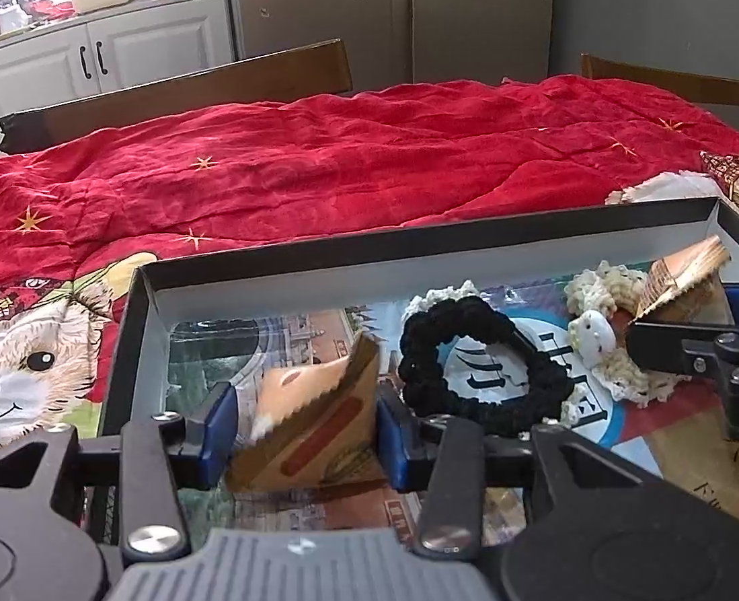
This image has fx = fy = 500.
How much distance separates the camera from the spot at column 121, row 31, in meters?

The spot at column 121, row 31 sits about 1.249 meters away.

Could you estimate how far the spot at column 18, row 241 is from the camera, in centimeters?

The spot at column 18, row 241 sits about 26.8 centimeters away.

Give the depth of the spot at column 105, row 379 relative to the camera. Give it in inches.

Close to 7.7 inches.

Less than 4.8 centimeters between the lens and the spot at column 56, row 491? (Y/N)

N.

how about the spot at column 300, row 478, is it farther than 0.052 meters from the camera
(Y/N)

Y.

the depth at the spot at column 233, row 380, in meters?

The camera is 0.190 meters from the spot at column 233, row 380.

